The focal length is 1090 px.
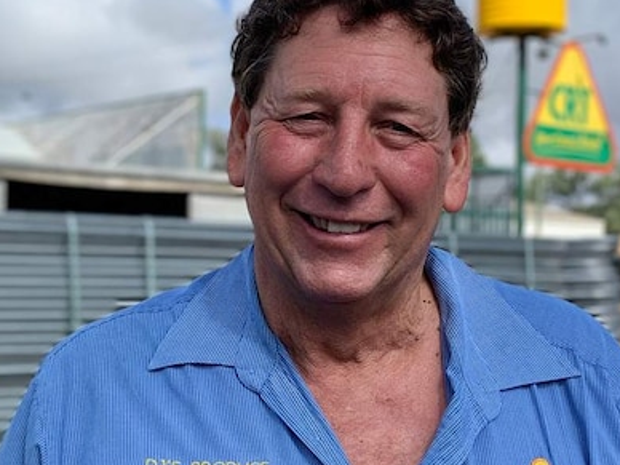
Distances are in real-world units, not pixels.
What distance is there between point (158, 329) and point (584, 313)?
64 centimetres

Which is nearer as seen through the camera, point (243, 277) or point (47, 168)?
point (243, 277)

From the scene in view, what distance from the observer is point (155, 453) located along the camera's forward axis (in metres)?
1.41

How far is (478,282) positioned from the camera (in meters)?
1.70

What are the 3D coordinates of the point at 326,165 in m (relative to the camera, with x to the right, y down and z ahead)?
(0.02, -0.09, 1.47)

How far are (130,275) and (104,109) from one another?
10.9 meters

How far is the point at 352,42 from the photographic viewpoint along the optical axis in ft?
4.86

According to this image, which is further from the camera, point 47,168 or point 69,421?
point 47,168

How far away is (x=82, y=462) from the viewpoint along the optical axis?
143 centimetres

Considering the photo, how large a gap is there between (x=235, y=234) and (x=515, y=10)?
523 cm

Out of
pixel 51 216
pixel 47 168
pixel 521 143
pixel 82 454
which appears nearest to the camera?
pixel 82 454

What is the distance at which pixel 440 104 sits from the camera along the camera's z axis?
1529mm

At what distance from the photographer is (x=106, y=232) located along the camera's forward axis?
3.55 meters

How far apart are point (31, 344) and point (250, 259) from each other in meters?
1.99

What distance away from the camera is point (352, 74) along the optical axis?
1.47 metres

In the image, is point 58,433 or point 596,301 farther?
point 596,301

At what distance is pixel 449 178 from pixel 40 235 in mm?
2155

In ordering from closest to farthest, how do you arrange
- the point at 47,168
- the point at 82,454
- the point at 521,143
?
the point at 82,454 → the point at 521,143 → the point at 47,168

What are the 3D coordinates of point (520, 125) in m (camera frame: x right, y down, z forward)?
(1.91, -0.98, 9.85)

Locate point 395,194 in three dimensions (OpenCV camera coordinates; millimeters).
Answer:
(117, -52, 1493)

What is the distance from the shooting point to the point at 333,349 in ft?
5.15

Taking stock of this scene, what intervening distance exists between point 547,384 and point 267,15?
64cm

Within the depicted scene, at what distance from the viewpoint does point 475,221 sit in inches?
339
